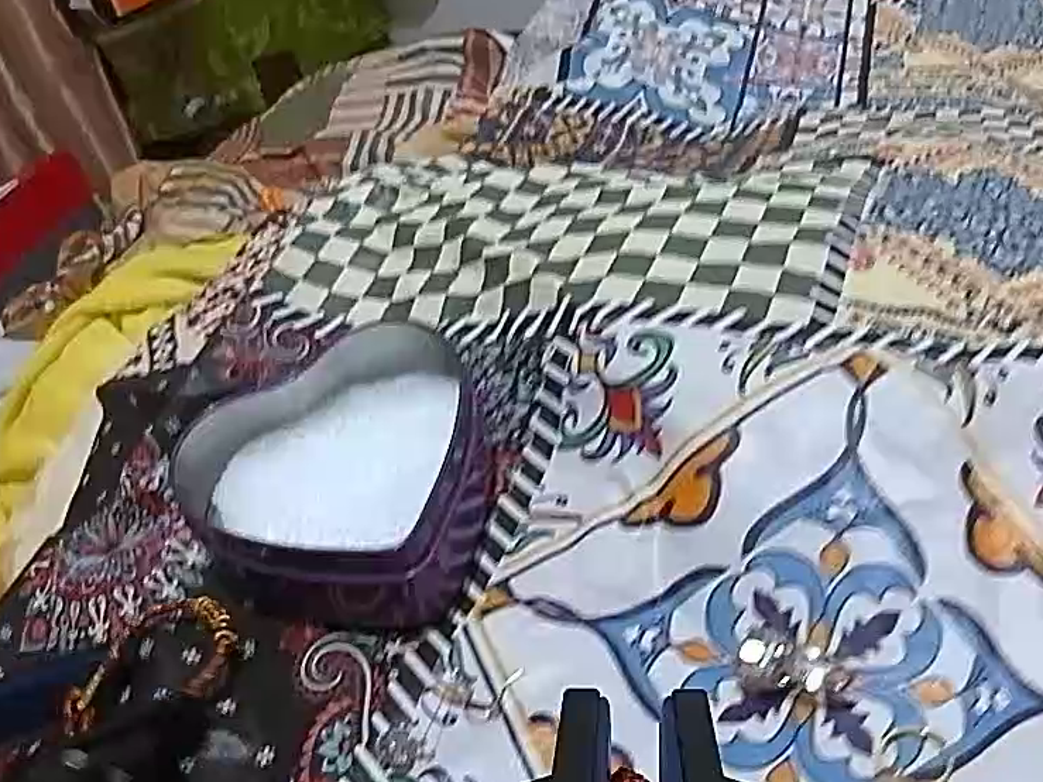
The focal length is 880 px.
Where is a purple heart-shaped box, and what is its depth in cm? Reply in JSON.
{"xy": [405, 586], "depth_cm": 23.0}
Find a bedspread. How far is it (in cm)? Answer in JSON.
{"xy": [994, 319], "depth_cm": 25.8}
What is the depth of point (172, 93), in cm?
142.2
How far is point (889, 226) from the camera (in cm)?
30.5
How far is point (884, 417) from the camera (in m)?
0.235
